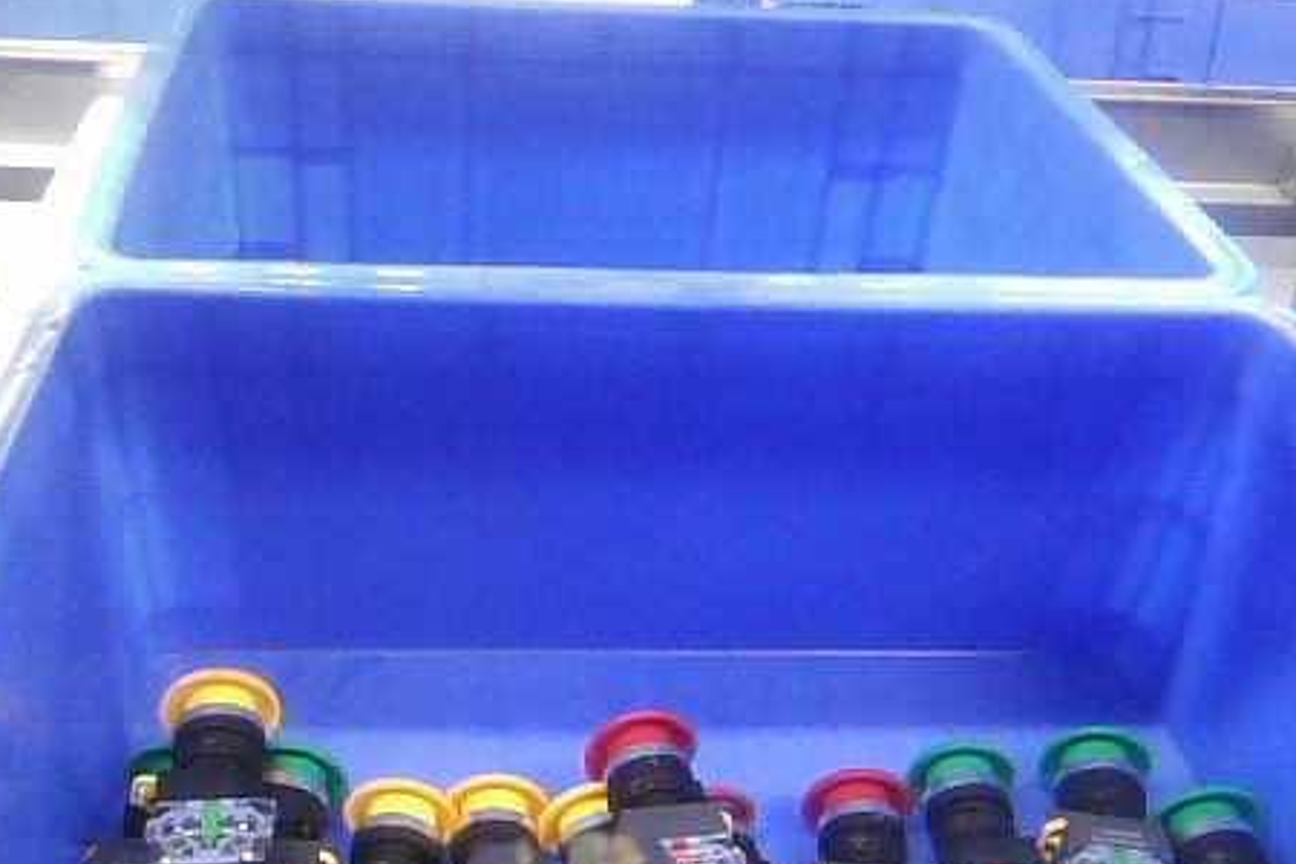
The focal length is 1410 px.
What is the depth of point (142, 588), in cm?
52.1
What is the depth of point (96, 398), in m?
0.464
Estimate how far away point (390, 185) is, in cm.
77.4
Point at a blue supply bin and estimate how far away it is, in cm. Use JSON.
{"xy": [303, 128], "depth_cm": 75.4}
